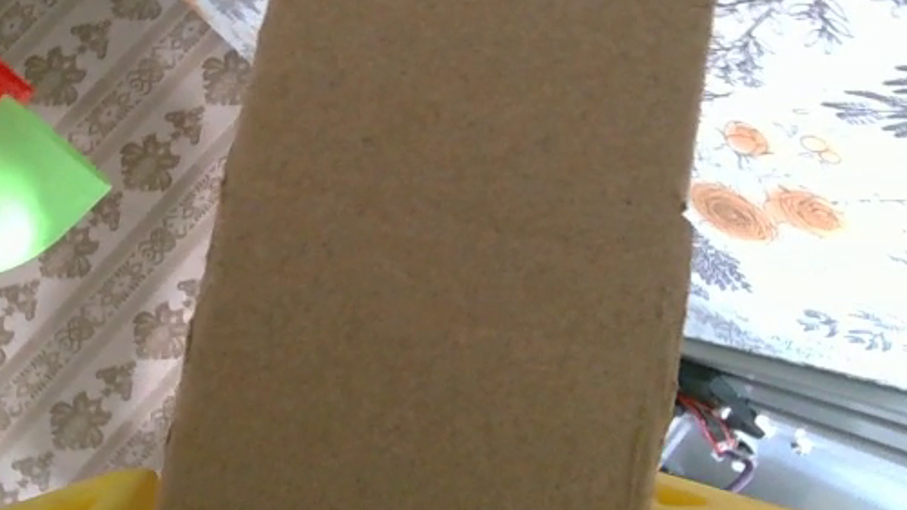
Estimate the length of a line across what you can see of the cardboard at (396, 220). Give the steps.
Actual span ~ 4.3 cm
Opposite edges: (225, 185), (685, 279)
Span in the image = sqrt((685 - 225)**2 + (279 - 185)**2) = 470 px
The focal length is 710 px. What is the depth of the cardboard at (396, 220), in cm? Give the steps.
Distance from the camera = focal length * actual span / span in the image = 710 * 4.3 / 470 = 6.5 cm
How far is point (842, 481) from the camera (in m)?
0.46
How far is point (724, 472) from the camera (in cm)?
63.1
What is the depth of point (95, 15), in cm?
79.6
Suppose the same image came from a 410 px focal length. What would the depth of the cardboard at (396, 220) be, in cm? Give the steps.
Distance from the camera = focal length * actual span / span in the image = 410 * 4.3 / 470 = 3.8 cm
